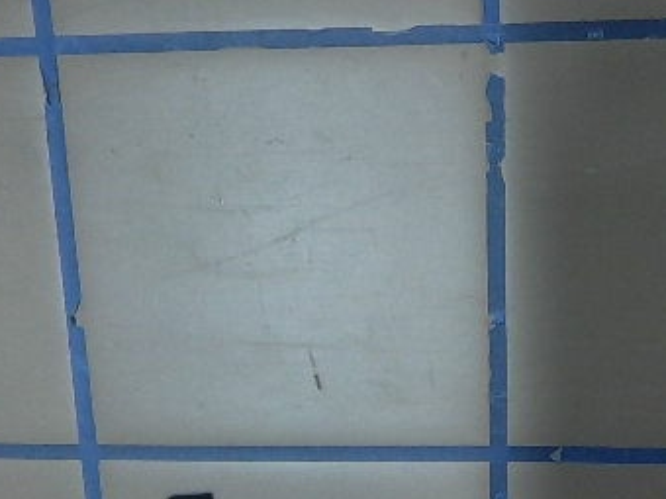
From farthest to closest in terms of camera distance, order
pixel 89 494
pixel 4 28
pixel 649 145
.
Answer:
pixel 89 494, pixel 4 28, pixel 649 145

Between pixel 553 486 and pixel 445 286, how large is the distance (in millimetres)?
135

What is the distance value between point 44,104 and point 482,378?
0.941 ft

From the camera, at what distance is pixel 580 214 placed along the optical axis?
1.575ft

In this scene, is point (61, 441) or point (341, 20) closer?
point (341, 20)

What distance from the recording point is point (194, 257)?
52.1cm

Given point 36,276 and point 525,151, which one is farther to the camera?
point 36,276

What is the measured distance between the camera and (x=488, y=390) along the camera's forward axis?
516 millimetres

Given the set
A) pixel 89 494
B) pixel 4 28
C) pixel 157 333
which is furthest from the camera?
pixel 89 494

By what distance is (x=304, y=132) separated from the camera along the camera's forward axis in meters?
0.491

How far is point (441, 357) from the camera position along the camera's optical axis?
51.5cm

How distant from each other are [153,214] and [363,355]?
0.142m

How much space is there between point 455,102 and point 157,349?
22.3 centimetres

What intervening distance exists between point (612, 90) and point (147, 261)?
0.895ft

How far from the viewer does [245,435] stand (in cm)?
54.7

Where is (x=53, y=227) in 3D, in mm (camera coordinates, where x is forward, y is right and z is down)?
(529, -156, -13)

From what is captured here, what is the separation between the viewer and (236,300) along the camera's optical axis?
1.721 feet

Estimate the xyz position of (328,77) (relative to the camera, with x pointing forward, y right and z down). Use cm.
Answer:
(48.1, -0.3, -9.2)

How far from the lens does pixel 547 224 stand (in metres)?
0.484

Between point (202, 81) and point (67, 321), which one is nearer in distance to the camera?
point (202, 81)

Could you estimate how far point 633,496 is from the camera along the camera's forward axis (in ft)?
1.708

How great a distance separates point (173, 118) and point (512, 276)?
204mm

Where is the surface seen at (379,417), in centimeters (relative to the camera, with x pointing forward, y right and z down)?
(53.1, 2.7, 9.7)
